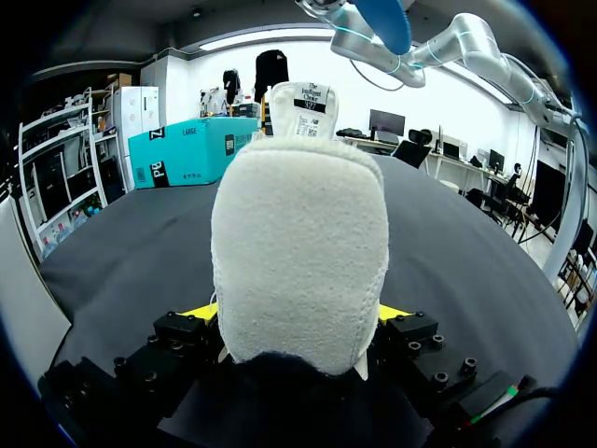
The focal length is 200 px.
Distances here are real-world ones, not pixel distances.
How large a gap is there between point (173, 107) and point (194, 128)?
3.451m

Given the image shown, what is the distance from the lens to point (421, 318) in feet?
0.223

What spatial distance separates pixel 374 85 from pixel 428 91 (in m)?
1.054

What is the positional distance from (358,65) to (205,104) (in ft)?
8.944

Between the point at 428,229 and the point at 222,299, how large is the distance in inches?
11.60

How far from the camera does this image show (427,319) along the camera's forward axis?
66 millimetres

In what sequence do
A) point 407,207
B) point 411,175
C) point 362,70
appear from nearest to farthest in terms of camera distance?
point 407,207
point 411,175
point 362,70

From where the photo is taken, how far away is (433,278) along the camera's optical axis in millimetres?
162

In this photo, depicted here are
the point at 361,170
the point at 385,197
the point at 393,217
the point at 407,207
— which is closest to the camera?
the point at 361,170

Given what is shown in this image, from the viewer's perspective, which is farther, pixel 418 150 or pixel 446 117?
pixel 446 117

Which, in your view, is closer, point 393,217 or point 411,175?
point 393,217

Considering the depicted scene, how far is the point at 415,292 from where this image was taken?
0.149 metres

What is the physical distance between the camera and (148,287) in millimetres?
144

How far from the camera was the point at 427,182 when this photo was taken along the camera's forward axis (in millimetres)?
506

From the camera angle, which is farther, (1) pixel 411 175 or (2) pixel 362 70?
(2) pixel 362 70

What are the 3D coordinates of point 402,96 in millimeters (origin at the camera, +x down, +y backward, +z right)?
(-2196, -2376, 1754)

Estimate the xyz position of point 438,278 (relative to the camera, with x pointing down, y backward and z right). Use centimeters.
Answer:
(5.1, -16.0, 14.7)

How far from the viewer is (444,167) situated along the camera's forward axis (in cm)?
283.8

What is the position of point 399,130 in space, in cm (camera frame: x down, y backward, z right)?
(-159.4, -258.3, 166.2)

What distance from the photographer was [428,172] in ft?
8.903

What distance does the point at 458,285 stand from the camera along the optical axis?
14.8 cm

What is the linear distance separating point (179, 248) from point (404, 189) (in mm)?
463

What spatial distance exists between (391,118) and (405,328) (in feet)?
11.079
